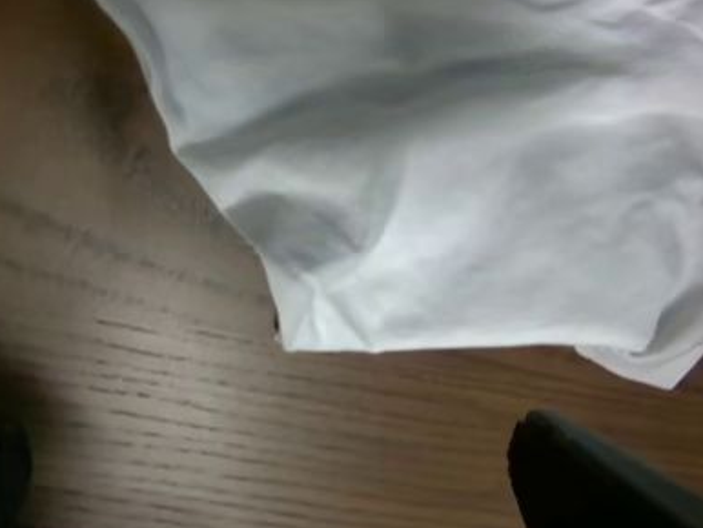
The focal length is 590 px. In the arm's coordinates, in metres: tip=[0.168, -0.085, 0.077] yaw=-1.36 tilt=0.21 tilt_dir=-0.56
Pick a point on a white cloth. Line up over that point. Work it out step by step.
White cloth: pixel (505, 97)
Going straight down, the gripper lands at: (226, 252)
Error right in the picture ≈ 0.082 m
Error up in the picture ≈ 0.047 m
Picture right, in the arm's axes = (cos(yaw), sin(yaw)) = (cos(-1.36), sin(-1.36)) = (0.209, -0.978)
Picture up, in the arm's axes = (-sin(yaw), cos(yaw)) = (0.978, 0.209)
Move = error right * picture right + error up * picture up = 0.082 * (0.209, -0.978) + 0.047 * (0.978, 0.209) = (0.063, -0.070) m
Target = tip + move = (0.168, -0.085) + (0.063, -0.070) = (0.231, -0.155) m
Distance to move = sqrt(0.063^2 + (-0.070)^2) = 0.094 m
Already lined up (within 0.02 m)? 0.094 >= 0.02, so no
